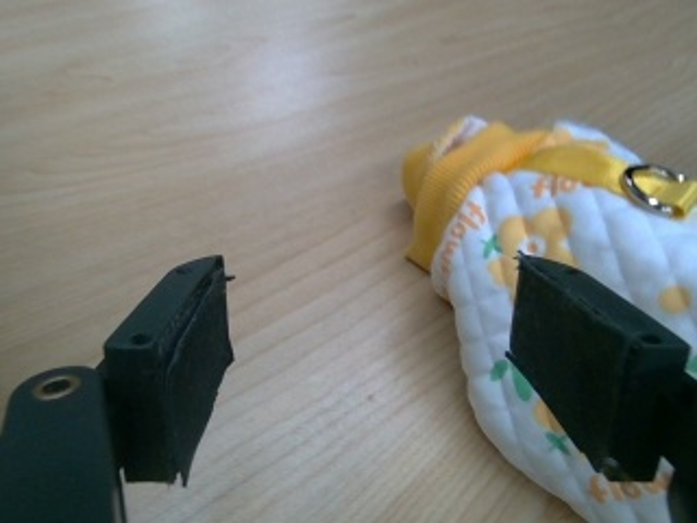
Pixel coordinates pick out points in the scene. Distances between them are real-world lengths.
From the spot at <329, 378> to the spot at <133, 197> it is 12.1 cm.
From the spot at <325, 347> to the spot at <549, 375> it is 10.4 cm.
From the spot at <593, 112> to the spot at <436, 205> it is 18.5 cm.
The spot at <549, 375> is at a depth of 9.0 cm.
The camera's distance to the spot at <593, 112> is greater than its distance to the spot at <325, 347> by 12.4 cm.
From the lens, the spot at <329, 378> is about 17.5 cm away.
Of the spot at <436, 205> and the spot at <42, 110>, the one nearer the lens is the spot at <436, 205>.
